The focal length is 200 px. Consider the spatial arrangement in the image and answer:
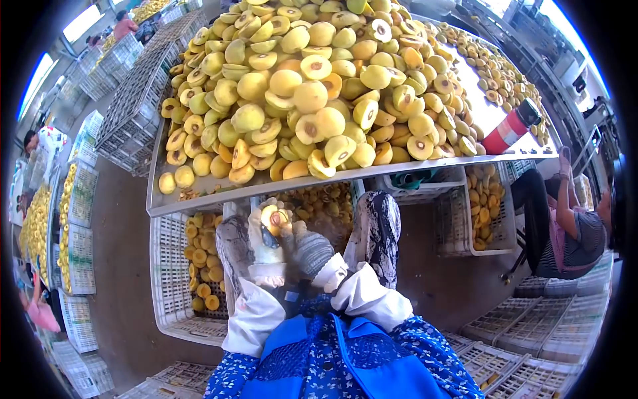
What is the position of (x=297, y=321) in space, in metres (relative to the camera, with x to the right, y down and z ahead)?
(-0.030, 0.180, 0.284)

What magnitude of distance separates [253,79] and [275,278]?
38.9 cm

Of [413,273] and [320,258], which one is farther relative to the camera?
[413,273]

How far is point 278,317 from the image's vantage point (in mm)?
331

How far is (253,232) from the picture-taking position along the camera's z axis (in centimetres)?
35.3

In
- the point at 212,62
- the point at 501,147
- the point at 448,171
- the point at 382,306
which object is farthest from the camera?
the point at 448,171

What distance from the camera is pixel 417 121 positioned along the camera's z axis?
399 mm

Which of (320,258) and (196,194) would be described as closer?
(320,258)

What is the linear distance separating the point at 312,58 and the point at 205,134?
30.3 centimetres

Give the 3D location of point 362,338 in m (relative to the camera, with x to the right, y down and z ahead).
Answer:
(0.065, 0.187, 0.241)

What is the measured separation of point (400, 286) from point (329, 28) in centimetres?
95.3

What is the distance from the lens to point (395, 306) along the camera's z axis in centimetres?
31.2

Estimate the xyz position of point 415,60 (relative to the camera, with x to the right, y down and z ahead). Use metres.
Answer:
(0.231, -0.342, 0.344)

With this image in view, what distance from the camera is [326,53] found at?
352mm

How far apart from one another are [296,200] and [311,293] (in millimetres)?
331

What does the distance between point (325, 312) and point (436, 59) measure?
711mm

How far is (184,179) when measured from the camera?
46.0 cm

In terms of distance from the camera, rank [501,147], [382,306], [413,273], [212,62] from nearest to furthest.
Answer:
[382,306] < [212,62] < [501,147] < [413,273]

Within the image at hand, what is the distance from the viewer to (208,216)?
0.817 m

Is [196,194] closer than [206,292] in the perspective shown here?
Yes

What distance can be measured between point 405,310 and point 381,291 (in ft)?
0.196

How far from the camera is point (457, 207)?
0.686 meters

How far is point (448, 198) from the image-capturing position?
0.756 m
